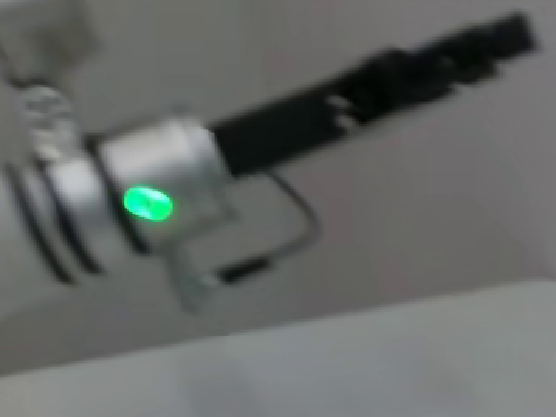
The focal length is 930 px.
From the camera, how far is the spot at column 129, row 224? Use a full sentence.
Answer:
From the viewpoint of this photo, the spot at column 129, row 224 is 478 millimetres away.
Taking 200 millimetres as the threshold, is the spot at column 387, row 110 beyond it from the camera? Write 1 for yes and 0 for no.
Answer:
1
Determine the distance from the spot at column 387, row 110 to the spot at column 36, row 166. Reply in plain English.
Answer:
Straight-line distance, the spot at column 387, row 110 to the spot at column 36, row 166: 179 millimetres.
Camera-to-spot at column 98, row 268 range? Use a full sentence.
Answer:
The image puts the spot at column 98, row 268 at a depth of 488 millimetres.
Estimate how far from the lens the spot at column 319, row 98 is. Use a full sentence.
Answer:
The distance from the camera to the spot at column 319, row 98 is 502 millimetres.
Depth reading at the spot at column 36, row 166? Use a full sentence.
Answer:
The z-distance from the camera to the spot at column 36, row 166 is 478 millimetres.
